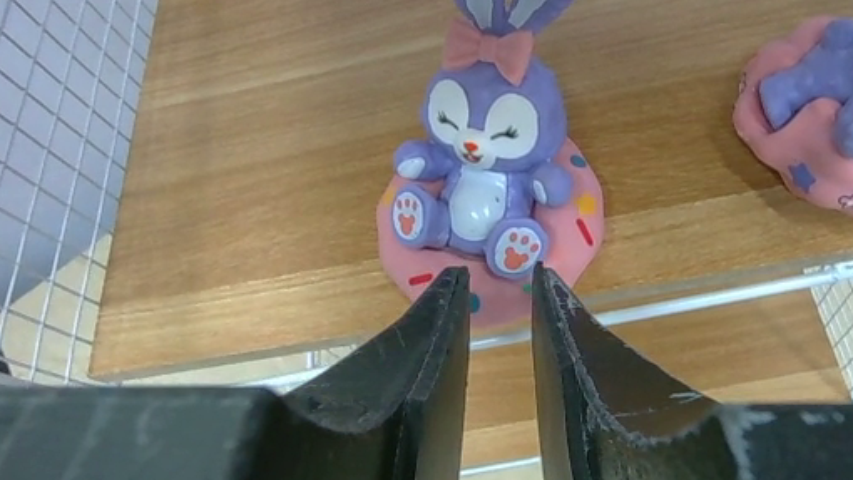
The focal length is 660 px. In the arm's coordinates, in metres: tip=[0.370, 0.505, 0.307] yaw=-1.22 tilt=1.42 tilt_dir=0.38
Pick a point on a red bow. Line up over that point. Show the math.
Red bow: pixel (469, 47)
Going straight down, the gripper lands at: (510, 312)
Error right in the image ≈ -0.004 m
Error up in the image ≈ 0.053 m
Image right, in the arm's axes = (cos(yaw), sin(yaw)) = (cos(-1.22), sin(-1.22)) = (0.344, -0.939)
Image up, in the arm's axes = (-sin(yaw), cos(yaw)) = (0.939, 0.344)
Move = error right × image right + error up × image up = -0.004 × (0.344, -0.939) + 0.053 × (0.939, 0.344) = (0.048, 0.022) m
New position = tip + move = (0.370, 0.505) + (0.048, 0.022) = (0.418, 0.527) m
Distance to move = √(0.048² + 0.022²) = 0.053 m
Already lined up (within 0.02 m)? 0.053 ≥ 0.02, so no
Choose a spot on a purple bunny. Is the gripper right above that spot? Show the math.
Purple bunny: pixel (495, 122)
Going straight down, the gripper lands at: (510, 312)
Error right in the image ≈ 0.001 m
Error up in the image ≈ 0.036 m
Image right, in the arm's axes = (cos(yaw), sin(yaw)) = (cos(-1.22), sin(-1.22)) = (0.344, -0.939)
Image up, in the arm's axes = (-sin(yaw), cos(yaw)) = (0.939, 0.344)
Move = error right × image right + error up × image up = 0.001 × (0.344, -0.939) + 0.036 × (0.939, 0.344) = (0.034, 0.011) m
New position = tip + move = (0.370, 0.505) + (0.034, 0.011) = (0.404, 0.516) m
Distance to move = √(0.034² + 0.011²) = 0.036 m
Lined up (within 0.02 m)? 0.036 ≥ 0.02, so no
